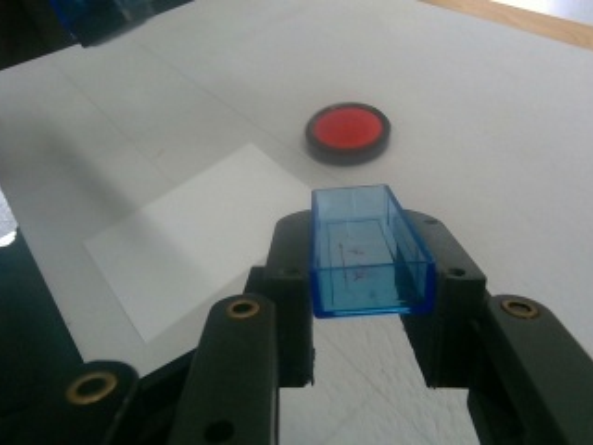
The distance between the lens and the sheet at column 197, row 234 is 28.5 cm.
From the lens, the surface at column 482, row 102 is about 34.3 cm away.
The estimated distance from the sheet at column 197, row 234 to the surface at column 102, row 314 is 7.6 cm.
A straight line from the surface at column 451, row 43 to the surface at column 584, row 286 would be 30.1 cm long.
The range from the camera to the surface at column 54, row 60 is 49.7 cm.
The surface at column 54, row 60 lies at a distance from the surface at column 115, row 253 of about 34.5 cm.
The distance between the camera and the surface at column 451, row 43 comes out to 41.7 cm.
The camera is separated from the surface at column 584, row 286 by 21.9 cm.
